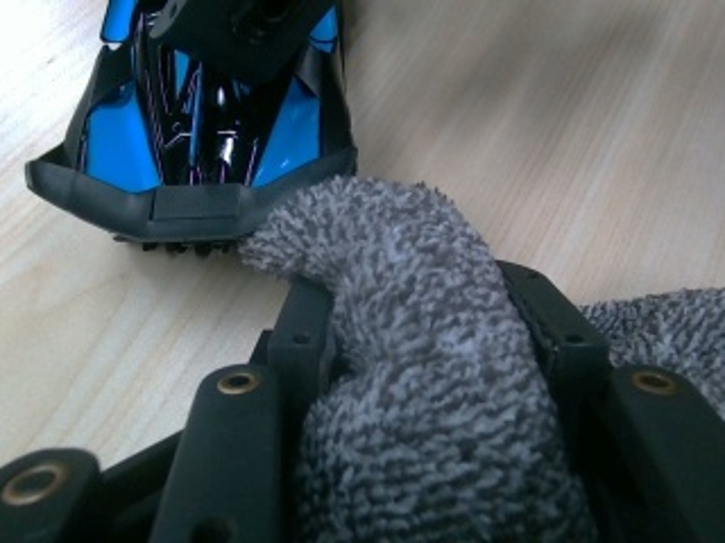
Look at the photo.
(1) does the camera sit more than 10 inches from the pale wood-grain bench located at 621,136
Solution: no
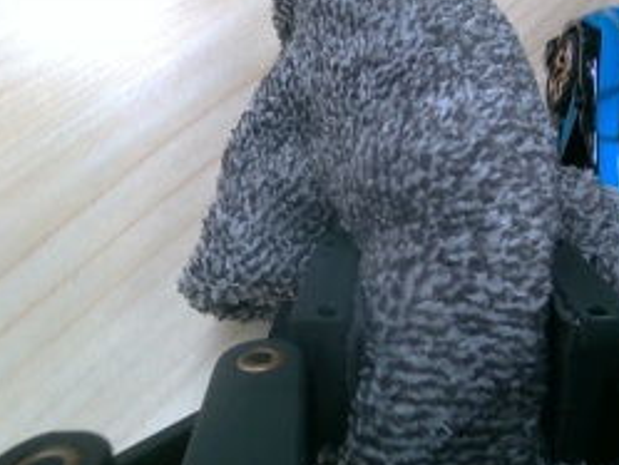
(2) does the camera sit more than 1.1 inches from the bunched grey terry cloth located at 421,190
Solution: yes
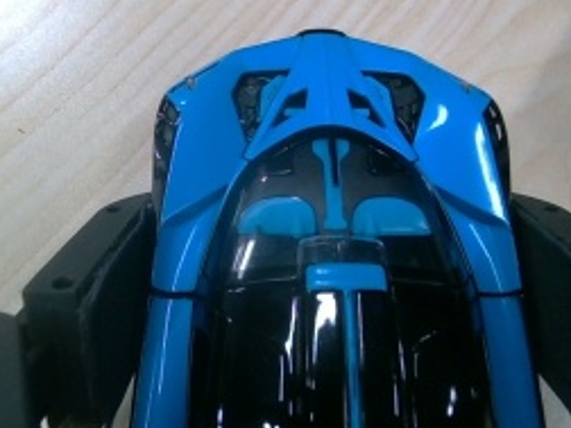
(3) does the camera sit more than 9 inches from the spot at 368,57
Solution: no
